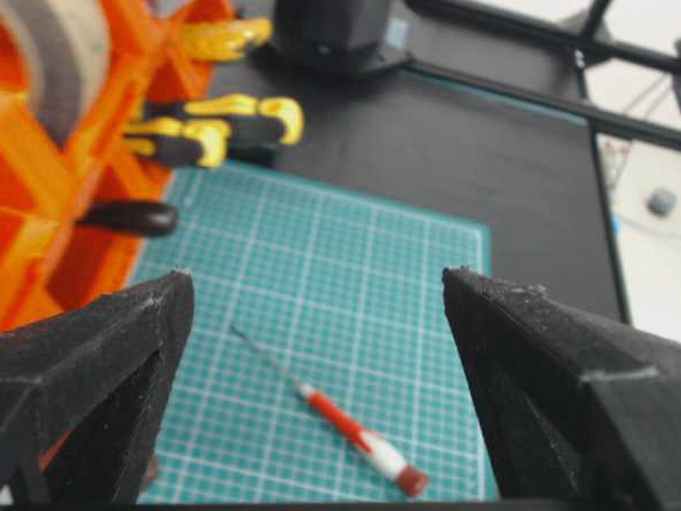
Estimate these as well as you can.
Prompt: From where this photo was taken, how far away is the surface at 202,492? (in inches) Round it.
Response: 18in.

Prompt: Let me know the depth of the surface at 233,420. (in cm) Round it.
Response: 49cm.

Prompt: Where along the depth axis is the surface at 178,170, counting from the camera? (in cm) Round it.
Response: 64cm.

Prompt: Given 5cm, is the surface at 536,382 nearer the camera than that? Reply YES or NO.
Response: NO.

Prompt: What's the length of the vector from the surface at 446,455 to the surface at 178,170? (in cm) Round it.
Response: 33cm.

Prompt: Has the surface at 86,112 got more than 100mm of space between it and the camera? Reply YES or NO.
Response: YES.

